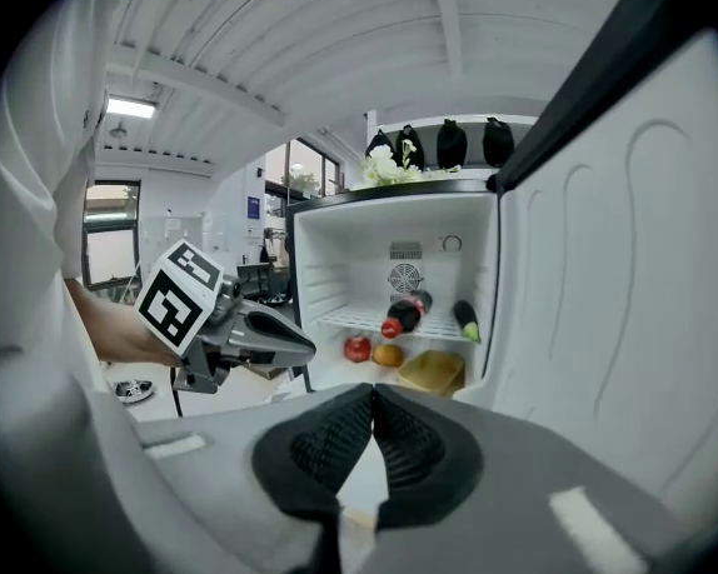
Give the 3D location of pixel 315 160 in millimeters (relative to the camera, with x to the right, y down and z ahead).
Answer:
(-1341, -3770, 5014)

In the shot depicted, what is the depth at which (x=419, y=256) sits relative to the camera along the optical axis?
1.564 ft

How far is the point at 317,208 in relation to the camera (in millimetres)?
358

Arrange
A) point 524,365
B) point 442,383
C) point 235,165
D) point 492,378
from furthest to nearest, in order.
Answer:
point 235,165, point 442,383, point 492,378, point 524,365

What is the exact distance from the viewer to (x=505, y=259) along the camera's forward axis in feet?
0.559

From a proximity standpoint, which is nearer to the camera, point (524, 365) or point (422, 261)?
point (524, 365)

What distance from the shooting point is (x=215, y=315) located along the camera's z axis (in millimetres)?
162

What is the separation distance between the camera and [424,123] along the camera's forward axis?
2.548 feet

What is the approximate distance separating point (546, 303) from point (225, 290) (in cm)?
30.9

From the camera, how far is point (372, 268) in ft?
1.768

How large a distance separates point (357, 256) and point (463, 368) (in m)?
0.419

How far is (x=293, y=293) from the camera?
421 mm

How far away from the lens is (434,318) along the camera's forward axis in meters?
0.409

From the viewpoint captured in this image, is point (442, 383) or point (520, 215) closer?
point (520, 215)

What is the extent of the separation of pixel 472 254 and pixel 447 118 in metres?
0.881

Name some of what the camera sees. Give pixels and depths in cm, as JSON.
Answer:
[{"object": "red fruit", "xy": [358, 345], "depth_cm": 53.9}]

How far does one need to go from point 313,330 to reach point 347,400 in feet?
1.254

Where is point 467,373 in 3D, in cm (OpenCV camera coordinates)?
(24.8, 20.2, 37.4)
